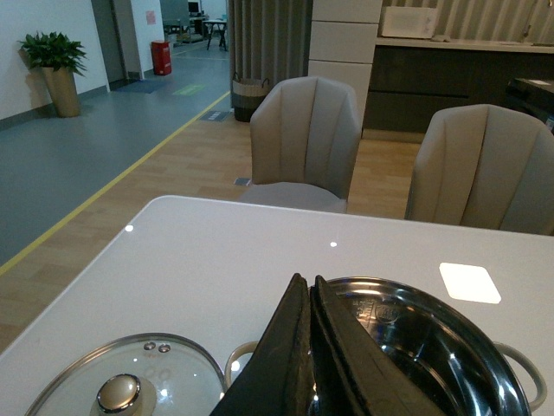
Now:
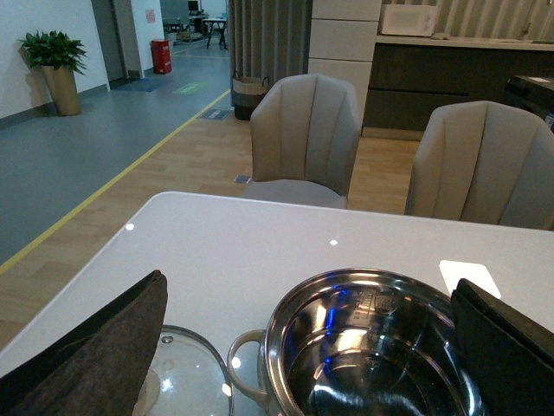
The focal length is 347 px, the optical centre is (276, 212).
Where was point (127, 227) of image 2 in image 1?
[126, 230]
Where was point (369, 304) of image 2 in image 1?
[369, 313]
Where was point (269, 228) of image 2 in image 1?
[269, 233]
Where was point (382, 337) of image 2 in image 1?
[383, 347]
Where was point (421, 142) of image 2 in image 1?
[422, 145]
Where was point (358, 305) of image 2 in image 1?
[359, 314]
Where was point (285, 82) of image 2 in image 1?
[285, 85]
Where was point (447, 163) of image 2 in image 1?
[448, 166]
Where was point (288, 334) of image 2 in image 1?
hidden
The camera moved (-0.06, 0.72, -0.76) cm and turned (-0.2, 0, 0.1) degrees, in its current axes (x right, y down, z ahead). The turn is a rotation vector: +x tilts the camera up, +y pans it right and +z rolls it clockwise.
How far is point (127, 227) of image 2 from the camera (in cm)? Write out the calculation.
In image 1: (126, 230)
Lens distortion: small
Without the rotation = (126, 230) rotated by (0.2, 0, -0.1) degrees = (126, 229)
Parallax in y = 229 - 227 = 2 px, too small to triangulate
Depth by eye: about 75.7 cm
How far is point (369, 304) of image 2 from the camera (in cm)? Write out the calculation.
In image 1: (369, 313)
Lens distortion: small
Without the rotation = (369, 313) rotated by (0.2, 0, -0.1) degrees = (369, 312)
Parallax in y = 312 - 304 = 8 px, too small to triangulate
Depth by eye: about 41.7 cm
